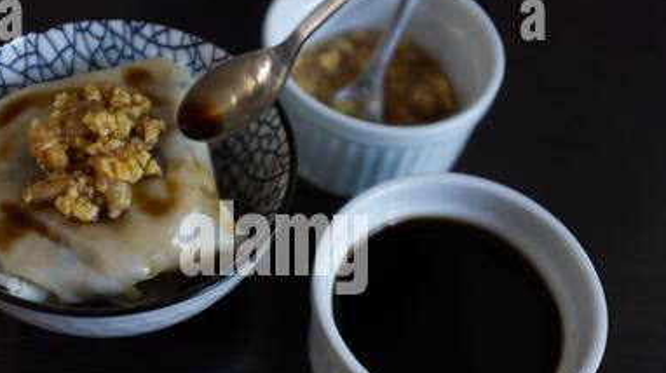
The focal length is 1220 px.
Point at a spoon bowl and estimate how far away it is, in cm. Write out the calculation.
Pixel: (234, 93)
Opposite edges: (182, 129), (292, 51)
Apparent size = sqrt((292 - 182)^2 + (129 - 51)^2) = 135 px
Physical size: about 3.9 cm
Depth = focal length * physical size / apparent size = 1220 * 3.9 / 135 = 35.2 cm
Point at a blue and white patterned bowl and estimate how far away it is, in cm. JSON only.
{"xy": [51, 60], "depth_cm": 38.2}
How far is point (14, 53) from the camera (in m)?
0.375
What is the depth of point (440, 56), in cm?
43.1
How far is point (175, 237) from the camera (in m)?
0.344
